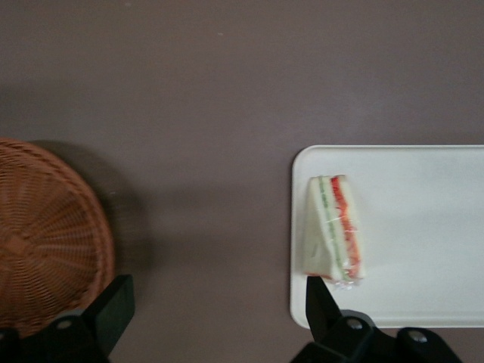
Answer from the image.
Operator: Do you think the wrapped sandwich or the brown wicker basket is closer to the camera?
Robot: wrapped sandwich
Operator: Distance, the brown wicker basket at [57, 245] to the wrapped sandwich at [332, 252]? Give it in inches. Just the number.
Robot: 14.4
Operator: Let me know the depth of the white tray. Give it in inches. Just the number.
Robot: 16.4
